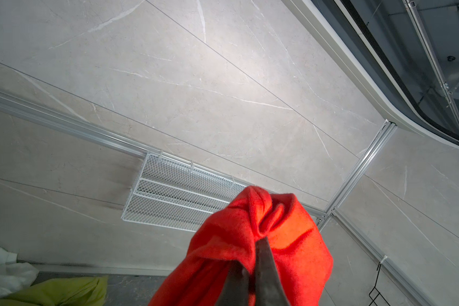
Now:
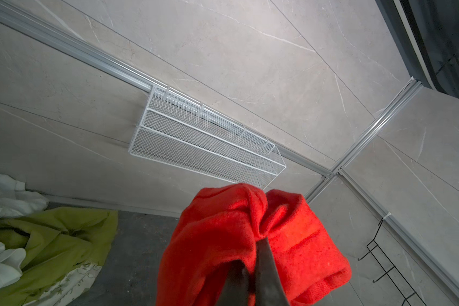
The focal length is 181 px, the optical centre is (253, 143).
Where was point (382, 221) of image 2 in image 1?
[380, 265]
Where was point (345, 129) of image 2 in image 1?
[332, 171]
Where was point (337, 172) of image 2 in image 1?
[331, 212]
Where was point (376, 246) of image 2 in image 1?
[378, 294]
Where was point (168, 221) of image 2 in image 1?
[160, 281]
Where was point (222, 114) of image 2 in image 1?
[212, 169]
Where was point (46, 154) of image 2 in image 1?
[42, 223]
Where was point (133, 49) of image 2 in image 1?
[131, 124]
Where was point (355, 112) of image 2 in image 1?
[338, 155]
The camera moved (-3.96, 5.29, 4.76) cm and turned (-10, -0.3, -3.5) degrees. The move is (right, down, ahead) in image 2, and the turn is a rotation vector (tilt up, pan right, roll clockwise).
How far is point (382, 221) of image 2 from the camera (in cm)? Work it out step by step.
In image 1: (380, 265)
Lens distortion: small, but non-square pixels can throw off triangulation
Depth by eye ≈ 71.4 cm
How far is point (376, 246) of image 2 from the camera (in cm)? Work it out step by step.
In image 1: (378, 294)
Lens distortion: small, but non-square pixels can throw off triangulation
Depth by eye ≈ 70.6 cm
